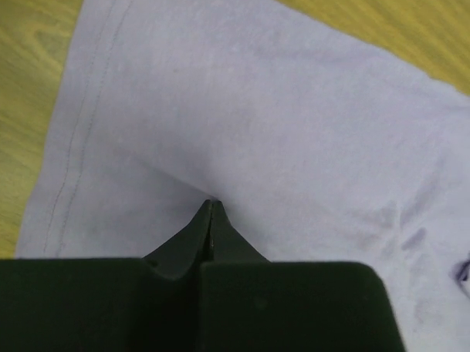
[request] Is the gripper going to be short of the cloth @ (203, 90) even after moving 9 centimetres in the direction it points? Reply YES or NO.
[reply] NO.
